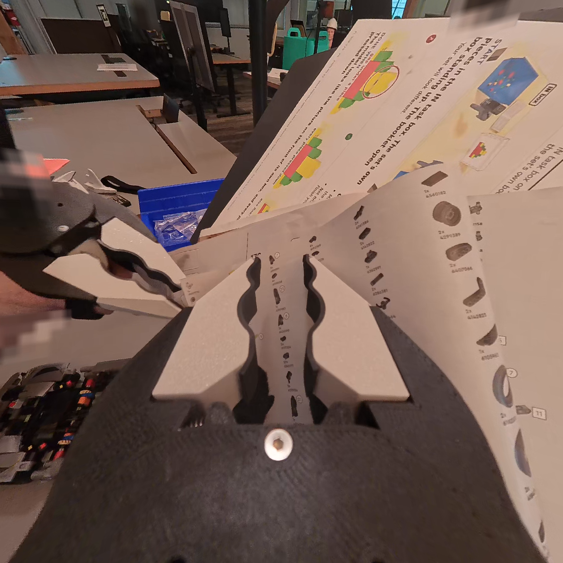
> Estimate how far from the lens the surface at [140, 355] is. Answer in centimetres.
7.3
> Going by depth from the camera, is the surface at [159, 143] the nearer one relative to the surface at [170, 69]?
Yes
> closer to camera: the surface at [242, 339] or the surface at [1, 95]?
surface at [242, 339]
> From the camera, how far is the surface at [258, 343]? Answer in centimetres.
16.9
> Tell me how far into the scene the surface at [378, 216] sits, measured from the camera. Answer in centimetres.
12.2
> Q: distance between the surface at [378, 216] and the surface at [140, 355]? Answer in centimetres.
12.0
